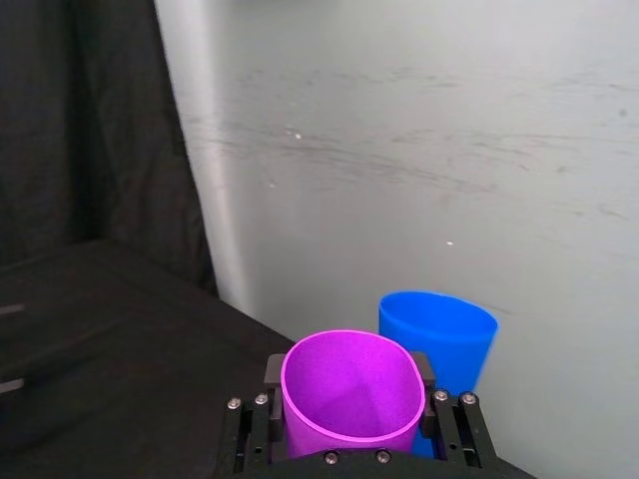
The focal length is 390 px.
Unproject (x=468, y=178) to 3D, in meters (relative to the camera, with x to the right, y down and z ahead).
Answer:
(0.218, -0.090, 0.570)

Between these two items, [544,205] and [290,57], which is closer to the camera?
[544,205]

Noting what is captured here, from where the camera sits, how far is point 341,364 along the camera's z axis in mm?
165

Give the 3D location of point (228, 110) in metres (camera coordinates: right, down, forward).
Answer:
(-0.201, -0.288, 0.867)

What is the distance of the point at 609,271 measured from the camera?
49.2cm

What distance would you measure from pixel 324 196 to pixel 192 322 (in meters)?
0.361

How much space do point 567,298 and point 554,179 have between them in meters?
0.169

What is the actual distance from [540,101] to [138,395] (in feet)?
1.874

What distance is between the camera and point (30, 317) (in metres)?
0.535

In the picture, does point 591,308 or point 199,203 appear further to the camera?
point 199,203

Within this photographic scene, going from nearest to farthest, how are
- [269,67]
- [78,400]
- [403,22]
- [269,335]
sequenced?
[78,400], [269,335], [403,22], [269,67]

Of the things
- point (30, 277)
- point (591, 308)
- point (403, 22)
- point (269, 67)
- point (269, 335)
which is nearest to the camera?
point (269, 335)

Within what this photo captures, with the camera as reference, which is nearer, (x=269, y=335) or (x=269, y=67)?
(x=269, y=335)

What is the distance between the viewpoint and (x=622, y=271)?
483 mm

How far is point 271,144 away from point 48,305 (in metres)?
0.485

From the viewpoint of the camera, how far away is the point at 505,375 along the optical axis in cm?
64.1

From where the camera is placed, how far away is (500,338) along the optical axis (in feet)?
2.047

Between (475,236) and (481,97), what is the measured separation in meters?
0.199

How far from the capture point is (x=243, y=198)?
940 millimetres

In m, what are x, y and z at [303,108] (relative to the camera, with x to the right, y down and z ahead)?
(-0.029, -0.244, 0.727)

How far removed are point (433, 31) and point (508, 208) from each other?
264 millimetres

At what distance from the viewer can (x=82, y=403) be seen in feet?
1.293

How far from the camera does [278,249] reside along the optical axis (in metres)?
0.922
